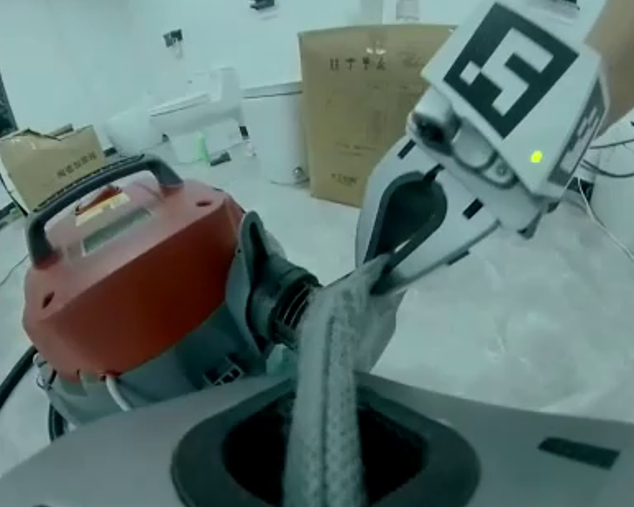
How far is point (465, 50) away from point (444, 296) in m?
0.64

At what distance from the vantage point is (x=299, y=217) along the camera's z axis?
38.50 inches

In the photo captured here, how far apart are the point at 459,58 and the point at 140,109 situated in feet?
10.14

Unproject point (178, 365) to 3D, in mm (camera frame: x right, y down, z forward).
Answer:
(-93, 75, 146)

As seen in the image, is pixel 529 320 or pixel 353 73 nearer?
pixel 529 320

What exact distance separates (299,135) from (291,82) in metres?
0.23

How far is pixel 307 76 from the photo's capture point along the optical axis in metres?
0.75

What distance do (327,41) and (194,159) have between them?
1393mm

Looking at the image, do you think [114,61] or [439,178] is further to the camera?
[114,61]

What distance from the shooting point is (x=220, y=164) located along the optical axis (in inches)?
60.29

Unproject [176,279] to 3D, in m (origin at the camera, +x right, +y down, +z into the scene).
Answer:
(-0.084, 0.016, 0.138)

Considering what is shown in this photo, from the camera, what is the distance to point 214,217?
6.20 inches

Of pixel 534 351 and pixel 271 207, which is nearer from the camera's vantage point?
pixel 534 351

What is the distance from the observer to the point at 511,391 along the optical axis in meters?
0.42

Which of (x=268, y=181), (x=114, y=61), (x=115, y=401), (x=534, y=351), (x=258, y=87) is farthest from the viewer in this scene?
(x=114, y=61)

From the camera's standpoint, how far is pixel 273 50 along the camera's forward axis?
4.988 feet

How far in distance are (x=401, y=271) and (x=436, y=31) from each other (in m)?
0.73

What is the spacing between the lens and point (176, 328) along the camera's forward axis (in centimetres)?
14.2

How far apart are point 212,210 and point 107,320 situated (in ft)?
0.30

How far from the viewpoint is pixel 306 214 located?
0.99 metres

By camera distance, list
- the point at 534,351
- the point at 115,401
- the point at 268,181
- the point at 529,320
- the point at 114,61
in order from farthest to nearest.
the point at 114,61 > the point at 268,181 > the point at 529,320 > the point at 534,351 > the point at 115,401

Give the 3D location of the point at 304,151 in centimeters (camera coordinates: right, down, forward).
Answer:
(-5.6, -46.9, 109.4)

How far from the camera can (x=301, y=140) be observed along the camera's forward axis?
1049mm
